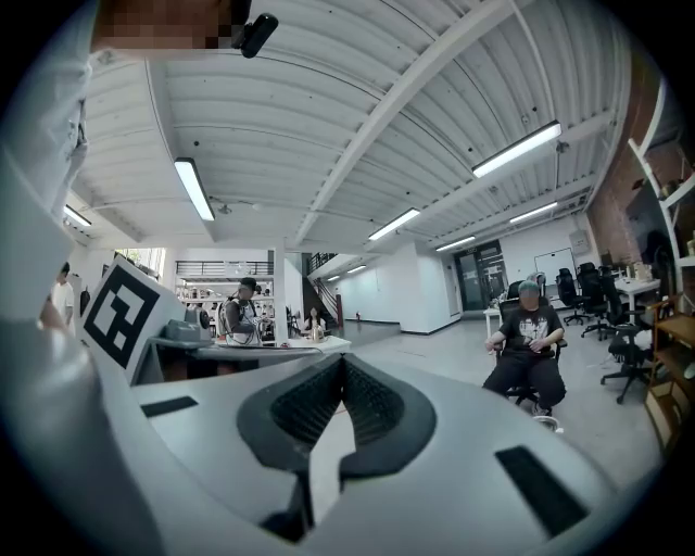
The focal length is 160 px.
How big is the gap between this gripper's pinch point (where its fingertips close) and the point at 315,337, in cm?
188.6

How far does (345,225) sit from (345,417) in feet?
10.987

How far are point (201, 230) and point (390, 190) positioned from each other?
373.4 centimetres

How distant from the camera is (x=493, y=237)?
161.85 inches

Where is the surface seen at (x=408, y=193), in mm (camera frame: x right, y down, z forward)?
(1059, -1381, 2494)

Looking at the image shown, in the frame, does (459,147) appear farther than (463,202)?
No

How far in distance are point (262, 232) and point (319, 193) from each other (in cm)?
180.7

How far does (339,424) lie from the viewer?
127.6 centimetres

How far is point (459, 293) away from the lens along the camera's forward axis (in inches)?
206.51

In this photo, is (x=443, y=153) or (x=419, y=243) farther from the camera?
(x=419, y=243)

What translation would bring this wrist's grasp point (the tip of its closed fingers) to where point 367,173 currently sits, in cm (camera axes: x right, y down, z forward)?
(30.5, -144.7, 190.1)

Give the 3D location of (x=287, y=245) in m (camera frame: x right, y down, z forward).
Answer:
(-1.404, -0.731, 3.814)

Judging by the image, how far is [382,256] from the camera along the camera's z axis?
226.92 inches

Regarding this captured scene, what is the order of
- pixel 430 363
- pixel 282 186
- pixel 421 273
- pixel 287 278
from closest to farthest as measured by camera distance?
pixel 282 186
pixel 430 363
pixel 421 273
pixel 287 278

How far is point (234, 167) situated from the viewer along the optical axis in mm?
1555

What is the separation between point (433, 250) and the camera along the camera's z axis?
5.106m

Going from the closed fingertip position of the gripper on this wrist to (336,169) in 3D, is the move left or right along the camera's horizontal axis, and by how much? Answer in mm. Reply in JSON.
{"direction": "left", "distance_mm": 107}

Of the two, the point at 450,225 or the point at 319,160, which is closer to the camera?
the point at 319,160

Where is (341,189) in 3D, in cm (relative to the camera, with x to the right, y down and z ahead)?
(-6.1, -131.4, 232.5)

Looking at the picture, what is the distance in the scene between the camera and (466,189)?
7.120ft

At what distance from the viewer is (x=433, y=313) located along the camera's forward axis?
4486 mm

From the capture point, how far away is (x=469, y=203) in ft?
9.036

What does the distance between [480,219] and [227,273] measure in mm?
5945

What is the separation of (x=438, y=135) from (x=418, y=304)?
413.0 cm

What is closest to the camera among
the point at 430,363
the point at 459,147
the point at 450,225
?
the point at 459,147

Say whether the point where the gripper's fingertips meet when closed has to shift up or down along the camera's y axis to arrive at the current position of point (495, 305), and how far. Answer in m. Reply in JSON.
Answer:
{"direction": "down", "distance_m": 0.459}

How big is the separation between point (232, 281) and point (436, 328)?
17.557 feet
